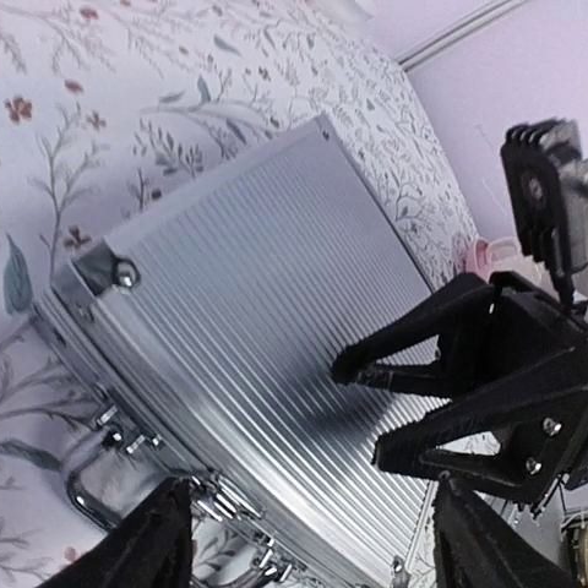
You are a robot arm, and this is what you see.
**Question:** Which way is the silver aluminium briefcase from the gripper, left or right? Tell me briefly.
**Answer:** Should be left.

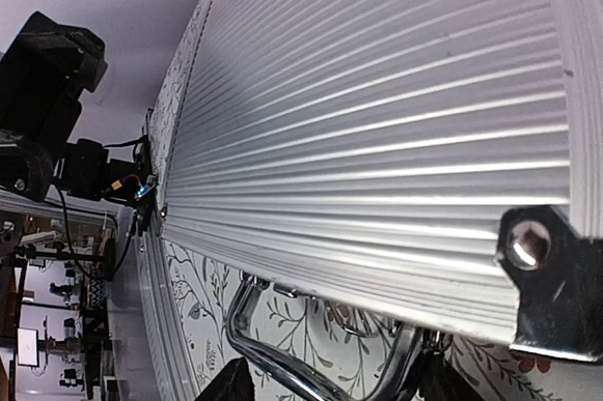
**Question:** Which way is the handle at (399, 381) from the gripper, left or right? Tell me briefly.
**Answer:** Should be right.

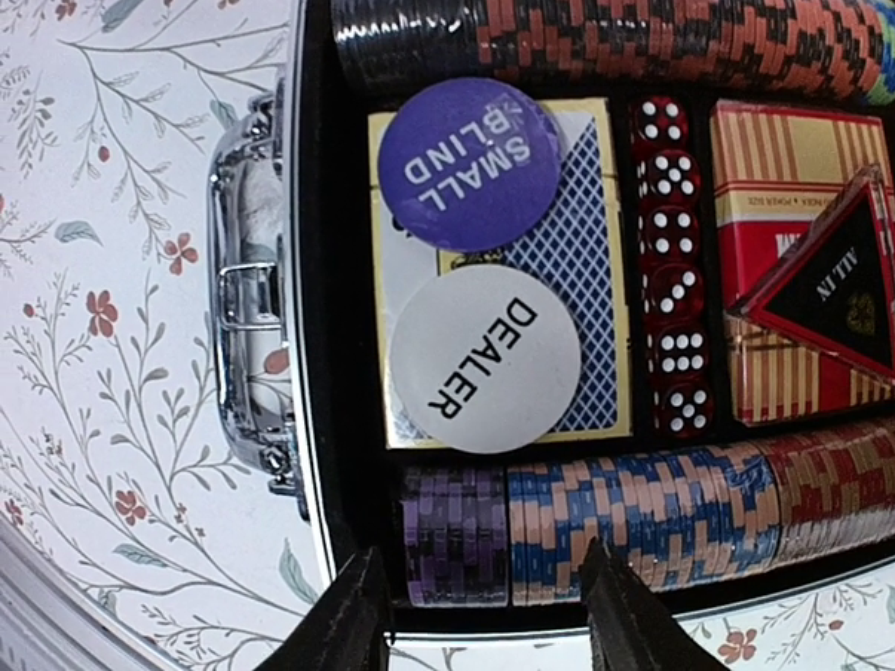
**Question:** Which way is the dice at (661, 122) from the gripper, left or right? Tell me briefly.
**Answer:** Should be right.

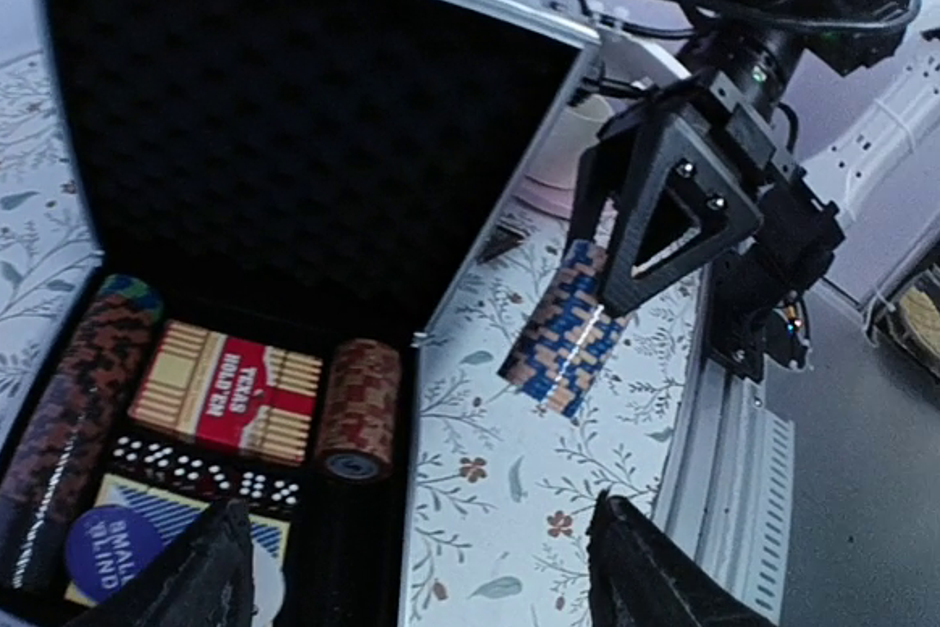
**Question:** Which way is the case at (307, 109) from the gripper, left or right? Tell me briefly.
**Answer:** Should be left.

